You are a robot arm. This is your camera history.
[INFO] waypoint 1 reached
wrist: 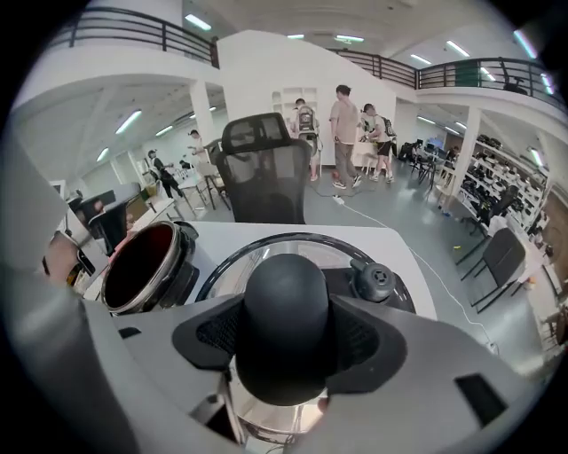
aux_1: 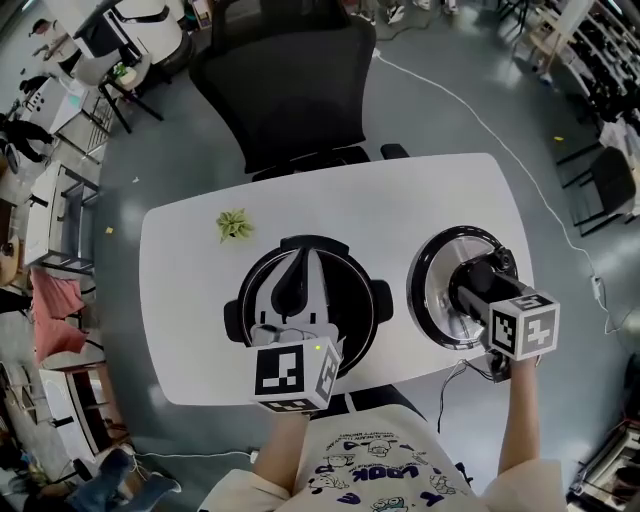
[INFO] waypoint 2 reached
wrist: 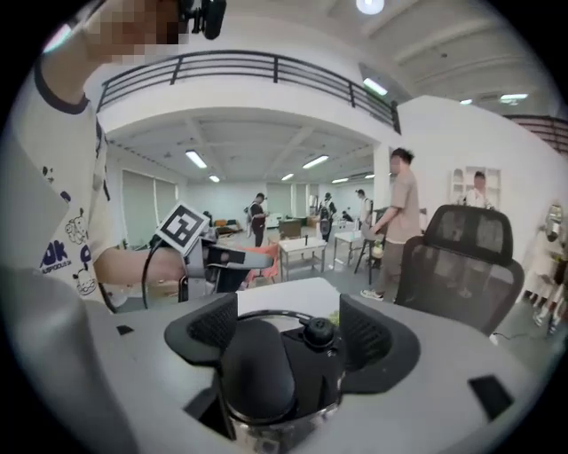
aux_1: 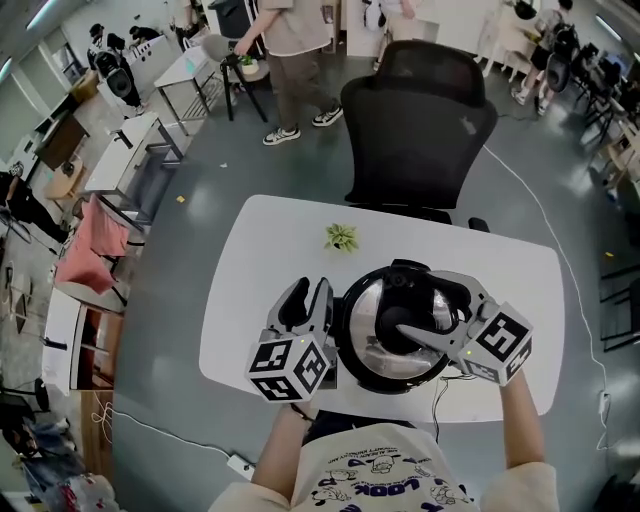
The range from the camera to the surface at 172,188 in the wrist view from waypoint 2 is 4.2 m.
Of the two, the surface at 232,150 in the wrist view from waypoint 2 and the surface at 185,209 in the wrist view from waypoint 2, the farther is the surface at 232,150 in the wrist view from waypoint 2.
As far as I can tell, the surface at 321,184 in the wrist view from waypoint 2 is 5.8 m from the camera.
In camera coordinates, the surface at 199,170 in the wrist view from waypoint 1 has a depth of 1.7 m.
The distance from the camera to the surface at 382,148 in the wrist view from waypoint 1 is 2.2 m.
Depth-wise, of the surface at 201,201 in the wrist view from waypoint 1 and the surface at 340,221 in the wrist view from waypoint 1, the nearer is the surface at 340,221 in the wrist view from waypoint 1.
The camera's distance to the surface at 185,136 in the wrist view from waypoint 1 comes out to 4.2 m.
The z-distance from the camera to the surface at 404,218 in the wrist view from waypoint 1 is 1.7 m.
